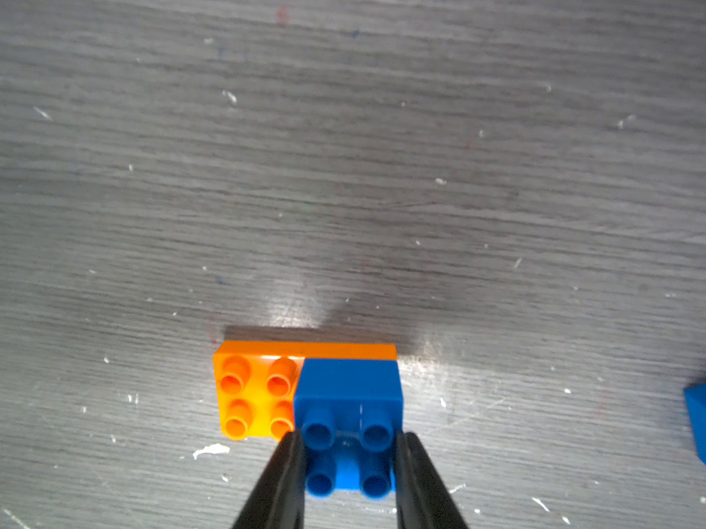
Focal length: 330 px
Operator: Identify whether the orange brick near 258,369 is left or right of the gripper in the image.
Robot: The answer is left.
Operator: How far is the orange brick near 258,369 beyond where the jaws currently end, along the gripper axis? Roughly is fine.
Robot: 1 inch from the fingertips.
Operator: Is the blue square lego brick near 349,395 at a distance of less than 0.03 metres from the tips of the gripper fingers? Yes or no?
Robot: Yes
